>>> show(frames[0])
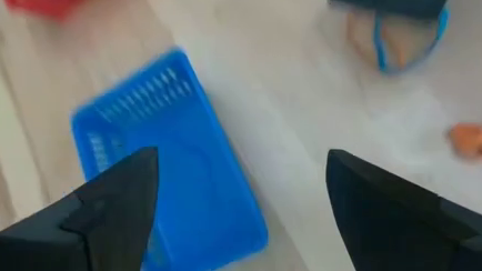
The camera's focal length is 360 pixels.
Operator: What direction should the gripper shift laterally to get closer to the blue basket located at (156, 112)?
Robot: left
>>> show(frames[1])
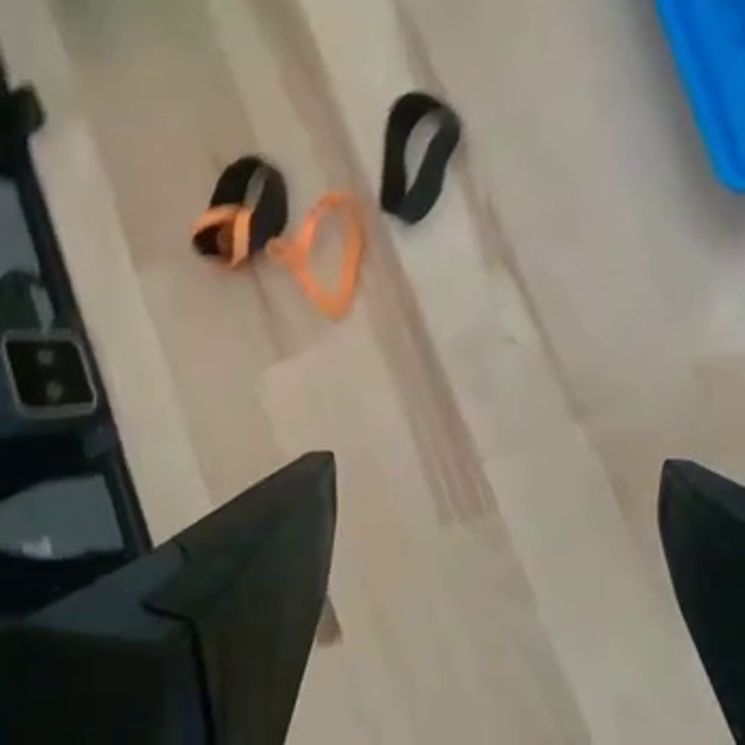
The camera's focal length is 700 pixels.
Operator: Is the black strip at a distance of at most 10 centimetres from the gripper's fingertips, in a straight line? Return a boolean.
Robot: false
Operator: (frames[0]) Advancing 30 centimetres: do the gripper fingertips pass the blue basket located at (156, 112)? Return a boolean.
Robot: true
